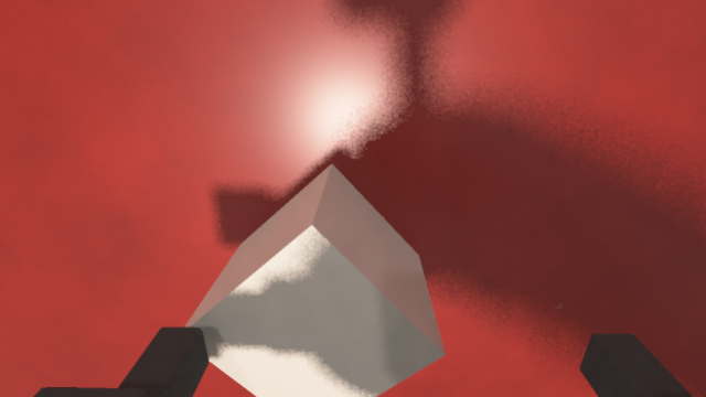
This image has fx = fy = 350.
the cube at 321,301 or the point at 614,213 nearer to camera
cube at 321,301
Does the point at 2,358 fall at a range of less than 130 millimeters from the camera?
Nope
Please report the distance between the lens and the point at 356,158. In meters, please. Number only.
0.145
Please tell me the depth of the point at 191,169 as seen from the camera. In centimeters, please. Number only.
14.9
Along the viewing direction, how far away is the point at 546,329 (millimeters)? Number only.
174
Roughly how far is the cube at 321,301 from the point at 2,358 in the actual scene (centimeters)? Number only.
21.6
